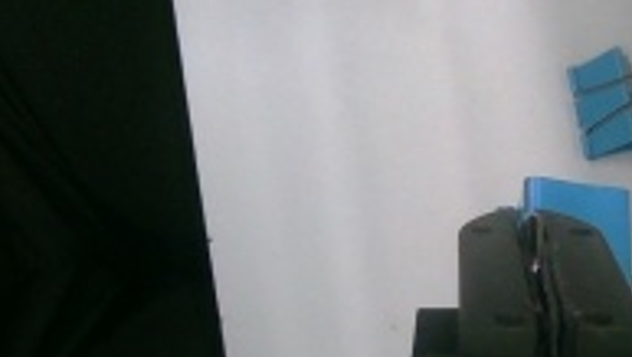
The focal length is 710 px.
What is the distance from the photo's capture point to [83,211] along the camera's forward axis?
0.449 m

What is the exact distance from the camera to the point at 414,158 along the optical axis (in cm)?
32.4

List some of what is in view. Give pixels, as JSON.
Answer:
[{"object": "blue binder clip", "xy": [577, 211]}]

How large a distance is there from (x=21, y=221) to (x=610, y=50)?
0.332 metres

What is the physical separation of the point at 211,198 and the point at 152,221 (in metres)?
0.116

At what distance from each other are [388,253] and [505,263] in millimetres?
219

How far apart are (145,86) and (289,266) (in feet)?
0.553

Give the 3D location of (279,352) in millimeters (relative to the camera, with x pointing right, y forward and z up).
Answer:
(-15, 324, -78)

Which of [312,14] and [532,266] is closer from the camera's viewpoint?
[532,266]

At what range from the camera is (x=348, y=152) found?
0.334m

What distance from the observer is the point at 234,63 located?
0.359m

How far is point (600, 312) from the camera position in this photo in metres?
0.079

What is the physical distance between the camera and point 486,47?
1.066ft

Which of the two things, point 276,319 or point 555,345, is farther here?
point 276,319

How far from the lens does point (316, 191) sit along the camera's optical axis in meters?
0.334

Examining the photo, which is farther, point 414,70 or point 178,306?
point 178,306

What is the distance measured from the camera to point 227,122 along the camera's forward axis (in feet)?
1.161

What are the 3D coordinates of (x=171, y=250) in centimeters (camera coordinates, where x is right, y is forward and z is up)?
(-8.5, 45.9, -4.5)
